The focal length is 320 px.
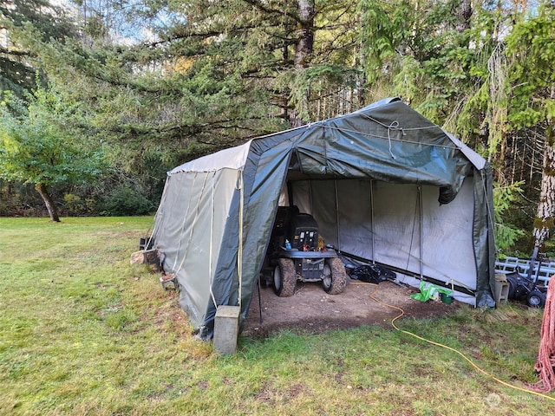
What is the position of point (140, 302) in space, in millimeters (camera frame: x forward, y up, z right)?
(4055, -1190, -1728)

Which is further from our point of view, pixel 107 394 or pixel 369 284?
pixel 369 284

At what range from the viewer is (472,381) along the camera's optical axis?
2.50 metres

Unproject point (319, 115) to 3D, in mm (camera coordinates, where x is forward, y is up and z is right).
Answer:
(8477, 2443, 1112)

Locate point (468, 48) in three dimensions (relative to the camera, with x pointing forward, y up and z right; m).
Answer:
(4.57, 2.28, 2.72)

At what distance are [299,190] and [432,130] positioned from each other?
397 cm

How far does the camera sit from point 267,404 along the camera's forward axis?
2.20 m

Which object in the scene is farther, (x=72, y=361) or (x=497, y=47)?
(x=497, y=47)

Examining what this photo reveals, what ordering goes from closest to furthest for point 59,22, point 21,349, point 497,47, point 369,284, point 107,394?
point 107,394
point 21,349
point 497,47
point 369,284
point 59,22

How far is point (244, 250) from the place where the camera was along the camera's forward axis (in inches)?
118

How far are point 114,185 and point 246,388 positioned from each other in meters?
15.1

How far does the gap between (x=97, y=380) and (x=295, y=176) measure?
15.6 ft

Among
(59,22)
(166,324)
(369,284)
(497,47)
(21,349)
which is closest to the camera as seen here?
(21,349)

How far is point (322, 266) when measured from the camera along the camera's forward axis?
15.4 ft

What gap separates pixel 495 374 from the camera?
8.59 feet

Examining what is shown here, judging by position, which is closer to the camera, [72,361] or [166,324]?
[72,361]

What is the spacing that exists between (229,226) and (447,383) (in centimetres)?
217

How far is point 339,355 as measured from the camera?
2857 millimetres

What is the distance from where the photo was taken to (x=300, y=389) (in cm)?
237

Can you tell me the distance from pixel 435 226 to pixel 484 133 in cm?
213

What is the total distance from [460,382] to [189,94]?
5.87 m

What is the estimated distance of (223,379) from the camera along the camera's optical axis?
245 cm

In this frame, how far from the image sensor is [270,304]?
411cm
